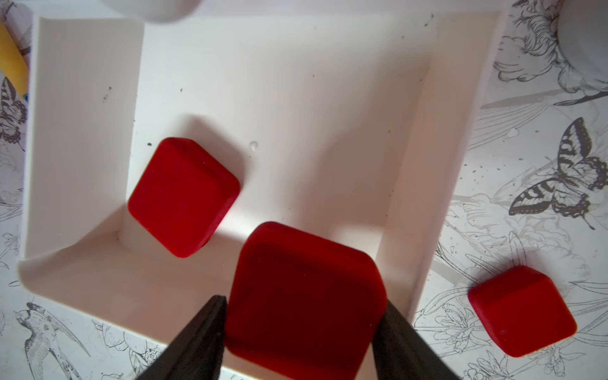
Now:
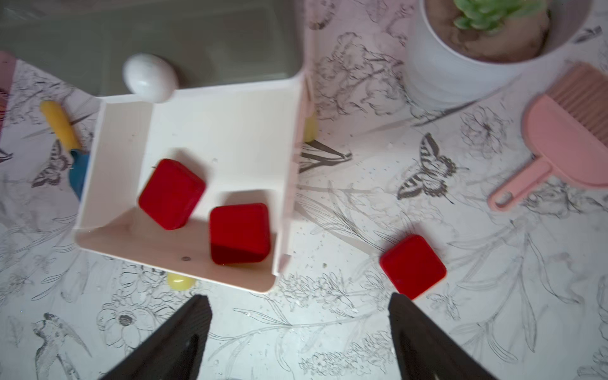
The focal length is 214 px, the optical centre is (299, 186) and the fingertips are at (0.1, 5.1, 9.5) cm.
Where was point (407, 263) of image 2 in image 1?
[520, 309]
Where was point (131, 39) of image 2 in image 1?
out of view
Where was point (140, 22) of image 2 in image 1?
out of view
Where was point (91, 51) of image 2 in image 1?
out of view
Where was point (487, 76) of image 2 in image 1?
out of view
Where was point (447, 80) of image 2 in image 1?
out of view
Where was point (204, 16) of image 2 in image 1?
out of view
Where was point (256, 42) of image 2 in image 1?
out of view
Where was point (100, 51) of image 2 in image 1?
out of view
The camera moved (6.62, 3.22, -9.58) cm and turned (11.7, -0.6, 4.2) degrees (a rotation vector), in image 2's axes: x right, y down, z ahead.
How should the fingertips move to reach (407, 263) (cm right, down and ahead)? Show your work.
Match in image 1: (520, 309)
Lens distortion: small
With the camera's turn undone = (520, 309) rotated by (-11.7, 0.6, -4.2) degrees = (570, 357)
Disparity in x = 570 - 407 = 163 px
Pixels from centre = 570 - 299 = 271 px
Depth = (focal length * move right - pixels from centre * move ahead) / disparity = (214 * 6.62 - 271 * (-9.58)) / 163 = (1416.68 - (-2596.18)) / 163 = 4012.86 / 163 = 24.6 cm
Right of the camera: about 12.4 cm
Down from the camera: about 8.3 cm
From the fingertips = (right, down, depth) - fingertips = (12.4, 8.3, 24.6) - (0.1, 5.1, 9.5) = (12.3, 3.2, 15.1) cm
Would the fingertips close on that exact spot? no
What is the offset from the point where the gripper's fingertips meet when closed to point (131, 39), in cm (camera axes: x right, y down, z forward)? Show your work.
Match in image 1: out of view, so can't triangulate
Estimated depth: about 13.2 cm
Right of the camera: about -10.4 cm
Down from the camera: about -8.5 cm
From the fingertips = (right, down, depth) - fingertips = (-10.4, -8.5, 13.2) - (0.1, 5.1, 9.5) = (-10.5, -13.6, 3.7) cm
Would the fingertips close on that exact spot? no
